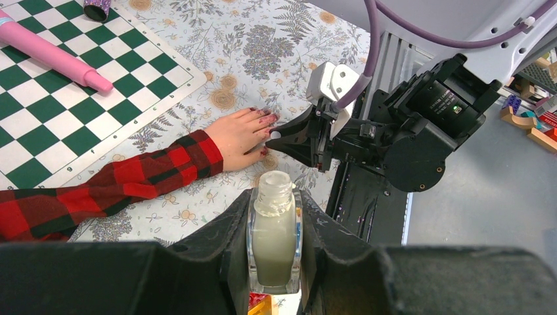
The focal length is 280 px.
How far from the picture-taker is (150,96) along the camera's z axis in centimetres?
46.7

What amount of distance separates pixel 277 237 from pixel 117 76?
0.482 meters

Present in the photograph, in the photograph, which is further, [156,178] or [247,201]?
[156,178]

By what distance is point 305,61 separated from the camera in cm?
59.7

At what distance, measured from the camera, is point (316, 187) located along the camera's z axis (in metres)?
0.478

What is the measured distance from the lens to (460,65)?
29.7 cm

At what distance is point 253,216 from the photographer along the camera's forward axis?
0.110 m

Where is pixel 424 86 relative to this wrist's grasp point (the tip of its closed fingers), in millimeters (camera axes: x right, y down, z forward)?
(162, -100, 160)

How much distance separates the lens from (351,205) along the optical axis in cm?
47.7

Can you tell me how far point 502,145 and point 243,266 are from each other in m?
0.764

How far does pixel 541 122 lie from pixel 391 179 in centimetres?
71.1

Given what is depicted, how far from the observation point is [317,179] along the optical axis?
1.592ft

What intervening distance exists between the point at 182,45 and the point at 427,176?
476 mm

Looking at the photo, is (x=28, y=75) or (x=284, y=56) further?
(x=284, y=56)

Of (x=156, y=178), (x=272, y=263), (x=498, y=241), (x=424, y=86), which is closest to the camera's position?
(x=272, y=263)

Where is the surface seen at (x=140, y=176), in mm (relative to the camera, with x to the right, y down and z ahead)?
(-177, 20, 356)

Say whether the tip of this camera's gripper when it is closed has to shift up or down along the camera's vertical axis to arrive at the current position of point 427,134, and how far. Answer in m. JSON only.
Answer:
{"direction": "up", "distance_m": 0.042}

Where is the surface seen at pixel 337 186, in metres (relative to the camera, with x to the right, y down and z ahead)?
(0.099, 0.045, 0.490)

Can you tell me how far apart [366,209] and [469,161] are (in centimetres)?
29.5

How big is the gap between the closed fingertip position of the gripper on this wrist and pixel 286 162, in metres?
0.334

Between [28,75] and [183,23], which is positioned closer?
[28,75]

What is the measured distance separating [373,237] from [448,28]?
0.542 m

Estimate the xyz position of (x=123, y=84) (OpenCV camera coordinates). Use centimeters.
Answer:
(-25.9, -12.5, 46.2)

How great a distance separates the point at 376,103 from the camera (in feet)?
1.810

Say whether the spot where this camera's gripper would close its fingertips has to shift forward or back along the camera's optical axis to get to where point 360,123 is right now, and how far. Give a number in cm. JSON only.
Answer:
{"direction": "forward", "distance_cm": 20.4}

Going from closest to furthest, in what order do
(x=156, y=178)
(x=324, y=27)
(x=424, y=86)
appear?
(x=424, y=86) → (x=156, y=178) → (x=324, y=27)

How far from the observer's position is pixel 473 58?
11.58 inches
